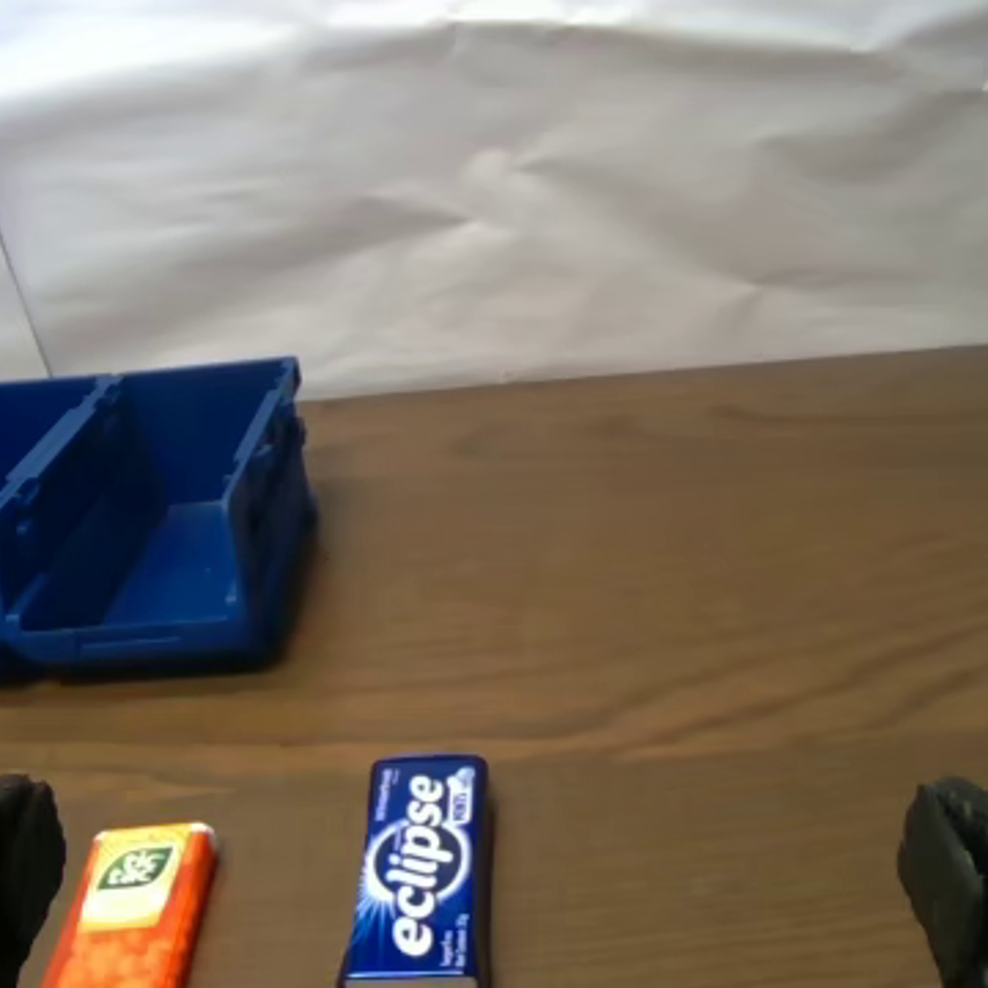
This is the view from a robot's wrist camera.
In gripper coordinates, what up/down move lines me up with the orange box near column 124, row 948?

down by 15.8 centimeters

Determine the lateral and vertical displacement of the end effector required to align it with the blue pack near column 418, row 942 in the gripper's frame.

left by 2.2 centimeters; down by 14.6 centimeters

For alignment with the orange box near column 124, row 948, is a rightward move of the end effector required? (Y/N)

N

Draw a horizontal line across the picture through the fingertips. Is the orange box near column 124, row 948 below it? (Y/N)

Y

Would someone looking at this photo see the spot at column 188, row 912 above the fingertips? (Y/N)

N

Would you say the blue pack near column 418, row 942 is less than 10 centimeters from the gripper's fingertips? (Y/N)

N

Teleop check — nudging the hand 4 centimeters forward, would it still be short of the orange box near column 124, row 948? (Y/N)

Y

